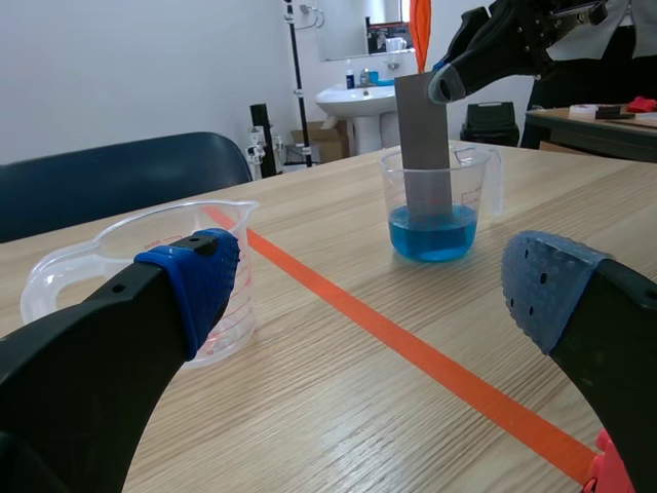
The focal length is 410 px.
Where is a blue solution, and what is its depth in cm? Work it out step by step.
Position in the image: (434, 238)
Opposite edges: (390, 233), (474, 233)
Size in pixels = 474 - 390 = 84 px
Actual size ~ 7.3 cm
Distance = focal length * actual size / size in pixels = 410 * 7.3 / 84 = 35.6 cm
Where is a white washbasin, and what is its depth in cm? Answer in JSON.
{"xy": [368, 102], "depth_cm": 245.9}
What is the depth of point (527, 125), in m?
1.116
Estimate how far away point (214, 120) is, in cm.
221.5
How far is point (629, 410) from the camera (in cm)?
7.9
